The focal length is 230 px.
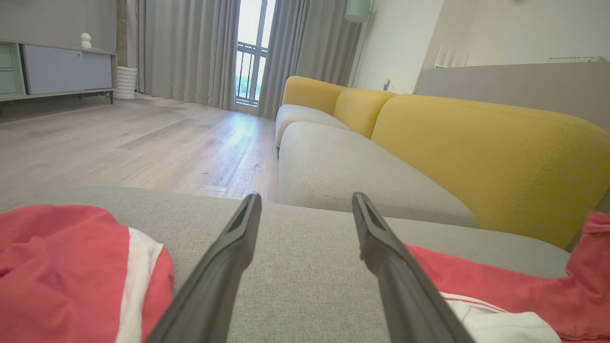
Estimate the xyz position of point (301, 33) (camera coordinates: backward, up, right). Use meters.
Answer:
(-3.144, 2.044, -0.040)

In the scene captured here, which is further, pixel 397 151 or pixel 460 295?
pixel 397 151

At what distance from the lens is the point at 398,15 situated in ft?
7.16

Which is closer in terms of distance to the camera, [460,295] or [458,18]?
[460,295]

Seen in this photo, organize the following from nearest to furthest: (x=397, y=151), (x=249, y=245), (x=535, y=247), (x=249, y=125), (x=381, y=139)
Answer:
(x=249, y=245) → (x=535, y=247) → (x=397, y=151) → (x=381, y=139) → (x=249, y=125)

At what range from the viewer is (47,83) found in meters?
1.52

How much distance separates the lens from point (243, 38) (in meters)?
3.23

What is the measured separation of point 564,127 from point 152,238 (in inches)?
37.11

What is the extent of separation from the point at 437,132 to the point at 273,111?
282.3 centimetres

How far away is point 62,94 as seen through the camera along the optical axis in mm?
1664

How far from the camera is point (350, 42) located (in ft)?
10.71

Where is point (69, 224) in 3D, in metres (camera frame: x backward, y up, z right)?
(-0.223, -0.042, -0.235)

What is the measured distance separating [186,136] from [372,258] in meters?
2.05

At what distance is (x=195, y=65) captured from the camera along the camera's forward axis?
315.2 centimetres

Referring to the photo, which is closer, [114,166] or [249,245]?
[249,245]

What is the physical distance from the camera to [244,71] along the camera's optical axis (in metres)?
3.40

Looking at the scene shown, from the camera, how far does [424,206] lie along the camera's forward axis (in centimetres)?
64.4

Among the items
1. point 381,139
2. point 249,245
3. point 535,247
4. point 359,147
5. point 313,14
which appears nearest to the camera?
point 249,245

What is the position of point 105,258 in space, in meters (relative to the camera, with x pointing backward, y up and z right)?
(-0.197, -0.067, -0.174)

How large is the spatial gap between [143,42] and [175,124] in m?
1.79

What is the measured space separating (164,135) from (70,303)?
6.274ft

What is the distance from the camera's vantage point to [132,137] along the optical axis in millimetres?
1558

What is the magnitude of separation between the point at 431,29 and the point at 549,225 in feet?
5.25
